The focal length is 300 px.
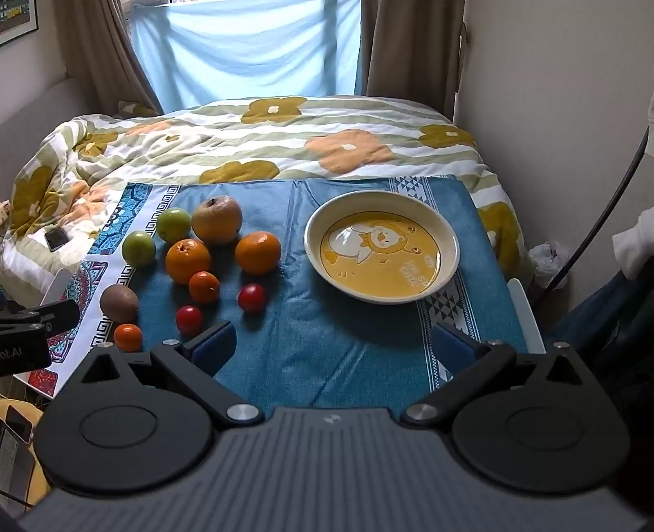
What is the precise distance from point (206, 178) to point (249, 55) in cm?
99.3

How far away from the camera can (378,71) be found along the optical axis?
137.4 centimetres

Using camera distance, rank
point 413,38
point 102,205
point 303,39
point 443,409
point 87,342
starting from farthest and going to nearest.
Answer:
1. point 303,39
2. point 413,38
3. point 102,205
4. point 87,342
5. point 443,409

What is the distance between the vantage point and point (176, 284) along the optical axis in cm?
37.5

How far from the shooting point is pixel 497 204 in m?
0.746

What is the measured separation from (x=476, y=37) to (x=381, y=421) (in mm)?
1577

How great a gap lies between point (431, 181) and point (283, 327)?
1.217 feet

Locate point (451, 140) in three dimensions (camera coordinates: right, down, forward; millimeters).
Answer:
(453, -412, 1030)

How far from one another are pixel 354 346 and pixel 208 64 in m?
1.751

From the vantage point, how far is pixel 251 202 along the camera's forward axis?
1.623 feet

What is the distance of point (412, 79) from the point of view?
1.400 meters

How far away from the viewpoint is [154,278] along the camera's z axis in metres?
0.382

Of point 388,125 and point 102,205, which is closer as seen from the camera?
point 102,205

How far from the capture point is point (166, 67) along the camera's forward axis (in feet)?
4.475

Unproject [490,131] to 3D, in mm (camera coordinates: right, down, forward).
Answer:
(698, -522, 1129)

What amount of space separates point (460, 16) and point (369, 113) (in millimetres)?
752

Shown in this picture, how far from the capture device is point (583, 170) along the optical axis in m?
0.633

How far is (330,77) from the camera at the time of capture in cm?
154.1

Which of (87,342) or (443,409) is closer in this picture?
(443,409)

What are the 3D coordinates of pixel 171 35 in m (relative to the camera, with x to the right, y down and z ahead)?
(-0.906, -1.222, 1.230)

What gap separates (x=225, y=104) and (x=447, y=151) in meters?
1.030

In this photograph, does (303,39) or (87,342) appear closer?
(87,342)

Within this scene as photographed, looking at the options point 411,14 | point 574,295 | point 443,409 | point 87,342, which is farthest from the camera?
point 411,14
